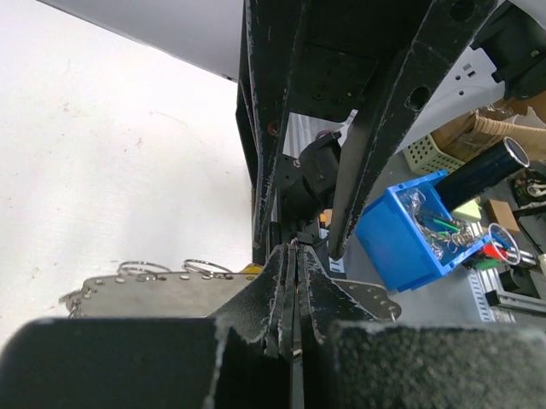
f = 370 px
### how about the surface at column 48, row 307, is it farther than 200 mm from the camera
Return JSON.
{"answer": true}

### Hey, which is nearer the camera, the surface at column 91, row 219 or the surface at column 404, row 158? Return JSON.
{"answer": "surface at column 91, row 219"}

### What is the Euclidean distance between the surface at column 48, row 307 and the surface at column 366, row 19 (mm)? A rough figure will do. Return JSON.
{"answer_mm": 382}

### Depth reading at the surface at column 139, row 236 (mm)? A rough figure will do. Return JSON.
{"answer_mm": 452}

